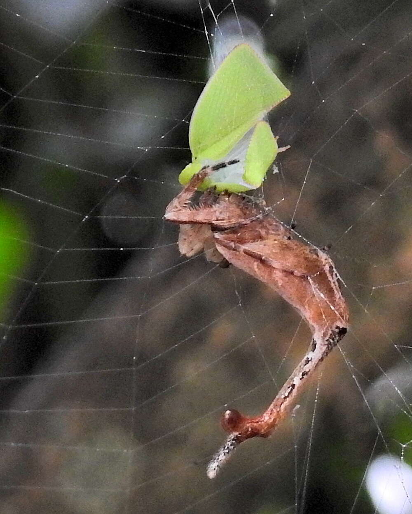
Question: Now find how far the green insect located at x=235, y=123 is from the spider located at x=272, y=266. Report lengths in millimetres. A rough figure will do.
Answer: 10 millimeters.

